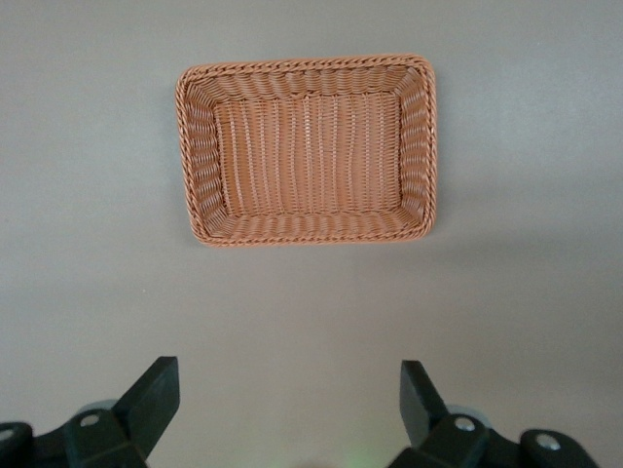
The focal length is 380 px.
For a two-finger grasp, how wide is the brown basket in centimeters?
24.2

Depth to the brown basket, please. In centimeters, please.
56.1

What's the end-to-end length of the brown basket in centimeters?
34.1

